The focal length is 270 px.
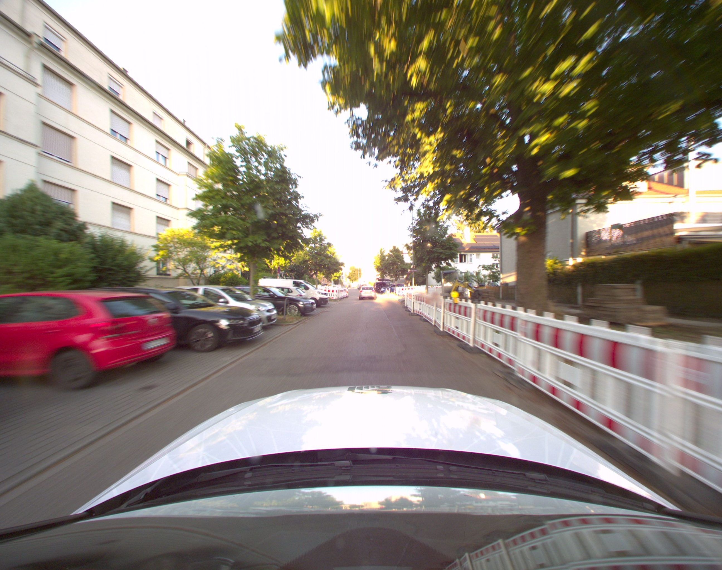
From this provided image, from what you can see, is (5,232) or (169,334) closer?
(169,334)

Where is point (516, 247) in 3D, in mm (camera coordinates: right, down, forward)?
(4558, -1078, 8173)

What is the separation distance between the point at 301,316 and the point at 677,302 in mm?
13450

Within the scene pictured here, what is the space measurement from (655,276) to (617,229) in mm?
5451

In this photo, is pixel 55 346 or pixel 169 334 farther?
pixel 169 334

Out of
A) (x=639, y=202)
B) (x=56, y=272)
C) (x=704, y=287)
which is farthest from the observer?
(x=639, y=202)

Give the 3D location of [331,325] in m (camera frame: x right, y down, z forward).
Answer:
(-1.32, 1.58, 10.32)

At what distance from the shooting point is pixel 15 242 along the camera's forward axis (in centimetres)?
875

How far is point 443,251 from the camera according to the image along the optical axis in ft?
70.5

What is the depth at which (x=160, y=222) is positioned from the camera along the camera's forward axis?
2215 centimetres

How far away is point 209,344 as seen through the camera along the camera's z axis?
20.5 feet

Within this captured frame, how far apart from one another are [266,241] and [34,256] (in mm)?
7183

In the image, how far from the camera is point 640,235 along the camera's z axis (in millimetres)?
12254

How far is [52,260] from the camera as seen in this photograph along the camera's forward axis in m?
9.17

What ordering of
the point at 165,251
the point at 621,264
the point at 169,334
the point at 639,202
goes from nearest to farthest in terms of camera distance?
the point at 169,334, the point at 621,264, the point at 639,202, the point at 165,251

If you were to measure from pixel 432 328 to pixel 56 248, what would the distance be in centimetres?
1316

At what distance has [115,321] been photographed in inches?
163

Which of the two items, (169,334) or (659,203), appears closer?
(169,334)

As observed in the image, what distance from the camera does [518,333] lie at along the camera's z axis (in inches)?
167

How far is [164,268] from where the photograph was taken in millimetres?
22983

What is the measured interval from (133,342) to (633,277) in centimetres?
1468

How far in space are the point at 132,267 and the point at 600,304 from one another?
1802 cm

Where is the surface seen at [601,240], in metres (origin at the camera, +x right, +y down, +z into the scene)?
(12.44, -2.24, 14.27)
